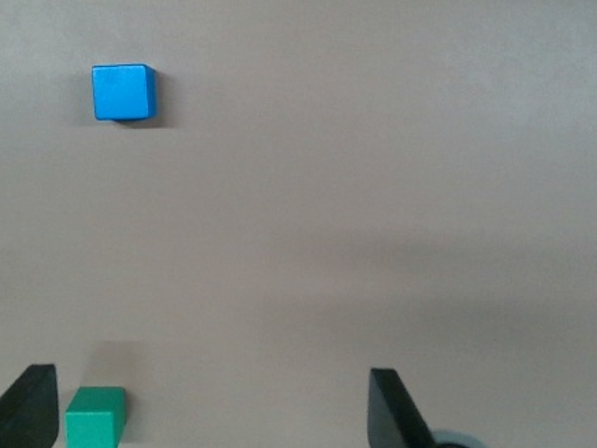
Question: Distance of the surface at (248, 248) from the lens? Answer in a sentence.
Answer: It's about 558 mm away.

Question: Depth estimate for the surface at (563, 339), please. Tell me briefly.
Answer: Estimated at 619 mm.

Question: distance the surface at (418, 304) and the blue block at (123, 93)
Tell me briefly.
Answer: ~375 mm

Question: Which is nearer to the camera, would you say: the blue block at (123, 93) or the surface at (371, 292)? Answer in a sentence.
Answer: That's the blue block at (123, 93).

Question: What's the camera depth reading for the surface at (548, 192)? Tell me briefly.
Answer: Roughly 582 mm.

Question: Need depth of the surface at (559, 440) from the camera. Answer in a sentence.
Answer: The camera is 644 mm from the surface at (559, 440).

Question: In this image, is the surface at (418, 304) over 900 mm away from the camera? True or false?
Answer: False

